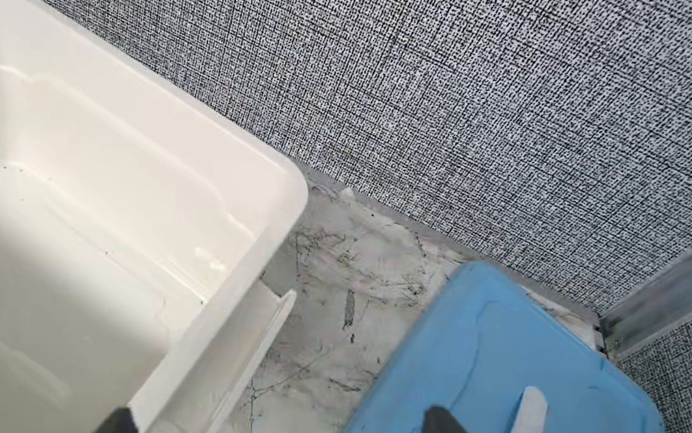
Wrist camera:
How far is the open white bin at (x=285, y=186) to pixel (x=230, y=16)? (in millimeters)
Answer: 316 millimeters.
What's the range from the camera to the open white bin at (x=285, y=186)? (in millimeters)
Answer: 303 millimeters.
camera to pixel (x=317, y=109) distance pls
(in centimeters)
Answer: 56.2 centimeters.
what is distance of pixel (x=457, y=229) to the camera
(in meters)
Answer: 0.620 meters.
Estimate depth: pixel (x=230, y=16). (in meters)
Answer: 0.514 meters.
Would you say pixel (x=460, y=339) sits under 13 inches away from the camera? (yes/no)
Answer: No.
